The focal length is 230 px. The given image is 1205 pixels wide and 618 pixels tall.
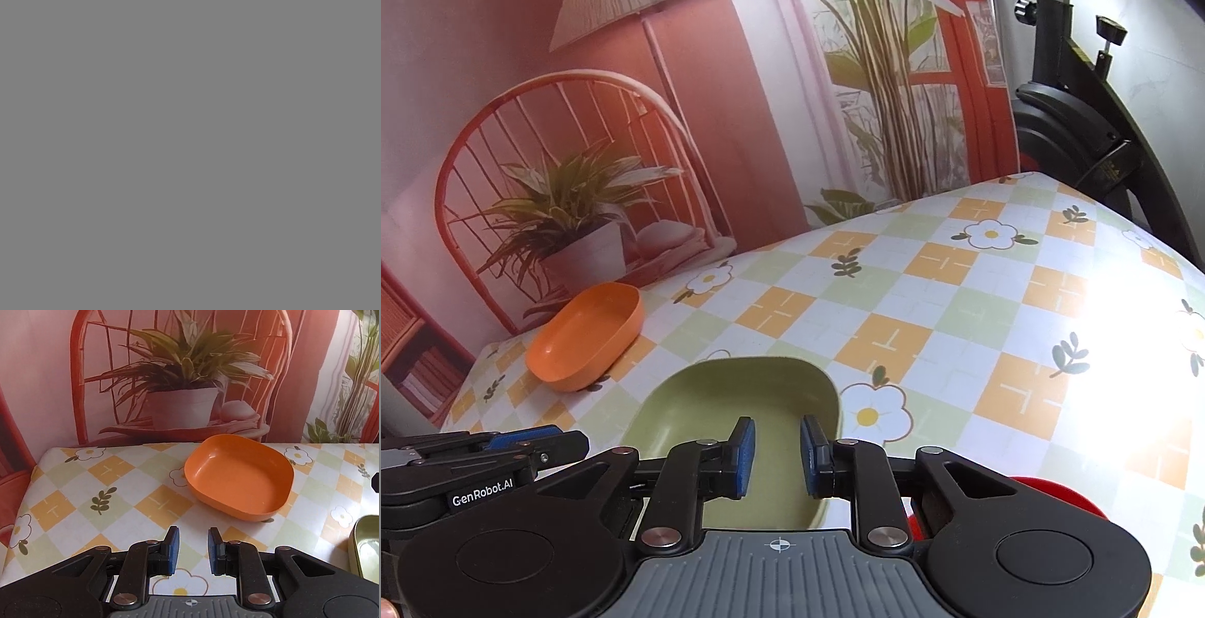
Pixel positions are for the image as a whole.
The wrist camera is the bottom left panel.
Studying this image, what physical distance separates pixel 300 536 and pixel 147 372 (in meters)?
0.351

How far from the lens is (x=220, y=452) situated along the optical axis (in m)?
0.366

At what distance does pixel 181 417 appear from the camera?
455mm

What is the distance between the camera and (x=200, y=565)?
23.8 cm

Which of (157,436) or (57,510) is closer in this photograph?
(57,510)

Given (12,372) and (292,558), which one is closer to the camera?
(292,558)

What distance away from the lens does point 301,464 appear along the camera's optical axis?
1.251 feet

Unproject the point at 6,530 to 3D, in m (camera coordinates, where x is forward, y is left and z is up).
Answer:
(0.421, 0.464, -0.159)

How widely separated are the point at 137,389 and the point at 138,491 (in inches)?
7.39

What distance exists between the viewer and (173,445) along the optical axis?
1.349ft

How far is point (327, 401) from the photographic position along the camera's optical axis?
522mm

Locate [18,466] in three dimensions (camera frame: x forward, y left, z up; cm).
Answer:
(38.8, 36.8, 0.1)

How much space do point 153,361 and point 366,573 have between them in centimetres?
46.2

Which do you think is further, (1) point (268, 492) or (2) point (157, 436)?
(2) point (157, 436)

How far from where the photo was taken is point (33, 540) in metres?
0.237

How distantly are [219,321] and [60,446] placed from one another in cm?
37.8

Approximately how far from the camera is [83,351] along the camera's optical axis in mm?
295
